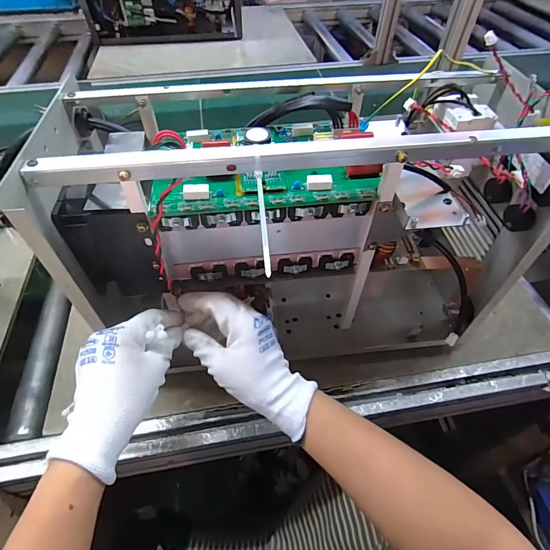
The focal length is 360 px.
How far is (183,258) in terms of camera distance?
455 mm

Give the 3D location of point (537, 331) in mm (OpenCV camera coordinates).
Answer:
(377, 78, 534)

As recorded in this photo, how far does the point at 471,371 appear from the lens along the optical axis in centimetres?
49.4

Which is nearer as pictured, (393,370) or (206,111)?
(393,370)

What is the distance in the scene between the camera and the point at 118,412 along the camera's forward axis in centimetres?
29.2

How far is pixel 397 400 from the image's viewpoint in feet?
1.55

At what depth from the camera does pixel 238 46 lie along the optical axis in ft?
4.01

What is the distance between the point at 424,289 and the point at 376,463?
0.973 ft

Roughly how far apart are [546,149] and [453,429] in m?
0.98

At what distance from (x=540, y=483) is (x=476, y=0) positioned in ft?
3.07

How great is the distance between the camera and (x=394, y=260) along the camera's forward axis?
419 mm

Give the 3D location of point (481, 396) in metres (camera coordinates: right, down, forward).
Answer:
(0.264, 0.153, 0.481)

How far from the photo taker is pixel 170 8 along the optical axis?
3.913ft

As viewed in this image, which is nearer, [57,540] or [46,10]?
[57,540]

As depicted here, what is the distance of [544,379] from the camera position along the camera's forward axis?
494 millimetres

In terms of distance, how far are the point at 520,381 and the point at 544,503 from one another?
0.37 m

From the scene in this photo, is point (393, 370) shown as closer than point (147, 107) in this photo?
No

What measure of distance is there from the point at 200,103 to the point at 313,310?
2.238 feet

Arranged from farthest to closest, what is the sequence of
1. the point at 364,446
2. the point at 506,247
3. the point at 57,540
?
the point at 506,247 > the point at 364,446 > the point at 57,540

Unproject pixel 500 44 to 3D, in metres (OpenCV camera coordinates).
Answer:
(0.830, -0.854, 1.269)

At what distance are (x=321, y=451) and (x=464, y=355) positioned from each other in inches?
10.99

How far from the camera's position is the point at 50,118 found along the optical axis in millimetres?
299

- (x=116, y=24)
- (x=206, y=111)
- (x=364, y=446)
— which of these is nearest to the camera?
(x=364, y=446)
